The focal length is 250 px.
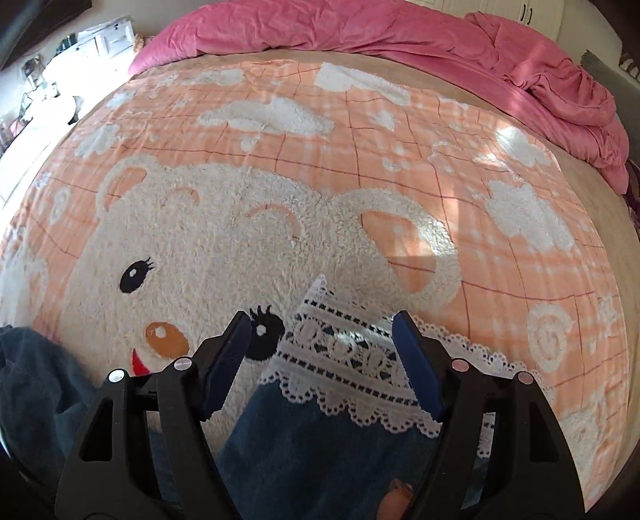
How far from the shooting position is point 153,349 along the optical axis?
0.418 ft

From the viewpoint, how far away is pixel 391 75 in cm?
37.2

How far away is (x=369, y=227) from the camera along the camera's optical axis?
177 millimetres

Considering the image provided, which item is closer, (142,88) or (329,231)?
(329,231)

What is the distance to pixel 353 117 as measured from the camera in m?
0.250

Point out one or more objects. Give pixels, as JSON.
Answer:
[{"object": "crumpled pink duvet", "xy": [399, 36]}]

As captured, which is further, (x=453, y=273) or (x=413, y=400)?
(x=453, y=273)

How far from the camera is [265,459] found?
86 millimetres

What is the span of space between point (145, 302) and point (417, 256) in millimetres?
199

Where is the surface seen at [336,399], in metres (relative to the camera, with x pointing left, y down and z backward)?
(-0.008, 0.073, -0.109)

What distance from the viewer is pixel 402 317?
10.4 centimetres

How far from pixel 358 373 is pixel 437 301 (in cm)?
7.3

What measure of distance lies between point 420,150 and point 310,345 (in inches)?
8.49

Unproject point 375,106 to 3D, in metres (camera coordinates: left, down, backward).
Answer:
(-0.069, -0.185, -0.261)

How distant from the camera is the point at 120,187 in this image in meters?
0.200

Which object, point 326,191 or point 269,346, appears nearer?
point 269,346

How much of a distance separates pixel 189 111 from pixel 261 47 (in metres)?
0.385

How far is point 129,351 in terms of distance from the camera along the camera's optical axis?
124 mm
